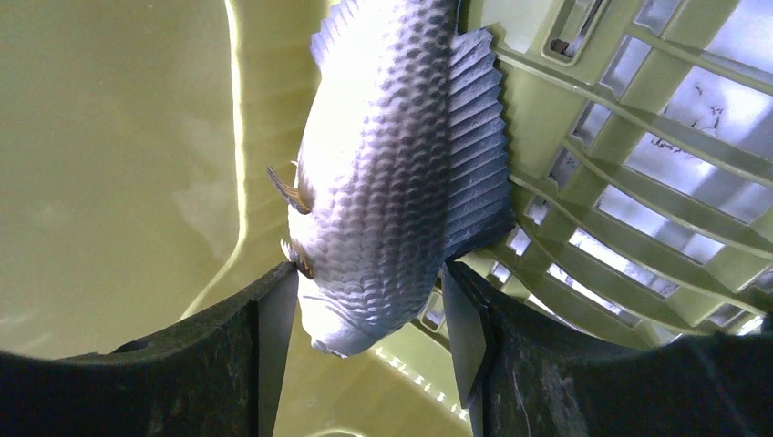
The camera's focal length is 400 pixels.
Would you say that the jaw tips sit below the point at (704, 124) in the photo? Yes.
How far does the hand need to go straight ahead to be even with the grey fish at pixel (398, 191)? Depth-wise, along the approach, the grey fish at pixel (398, 191) lies in front of the fingers by 0.5 cm.
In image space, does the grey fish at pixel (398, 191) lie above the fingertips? Yes.
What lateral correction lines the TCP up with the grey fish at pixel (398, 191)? The left-right offset of the grey fish at pixel (398, 191) with respect to the end effector is 1.0 cm right.
